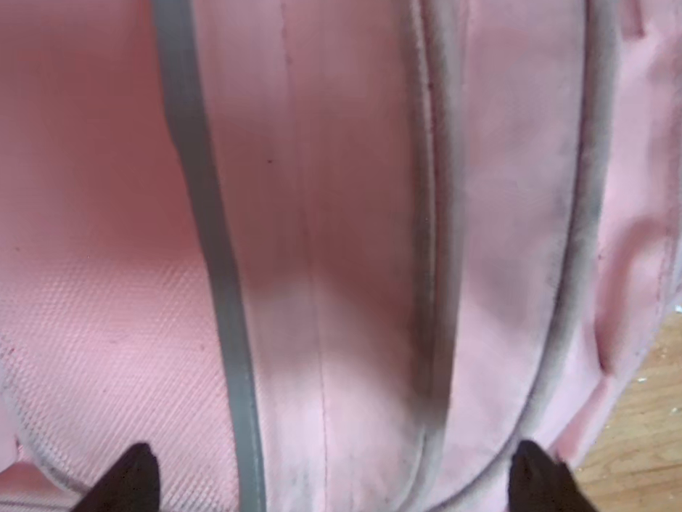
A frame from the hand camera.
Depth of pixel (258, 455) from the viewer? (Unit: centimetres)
14.3
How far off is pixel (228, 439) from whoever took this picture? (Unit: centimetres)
14.3
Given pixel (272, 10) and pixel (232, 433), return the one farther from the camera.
pixel (232, 433)
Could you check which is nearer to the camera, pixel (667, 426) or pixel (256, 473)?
pixel (256, 473)
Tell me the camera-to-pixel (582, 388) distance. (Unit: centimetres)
15.8
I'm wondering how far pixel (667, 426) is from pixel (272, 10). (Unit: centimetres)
27.0
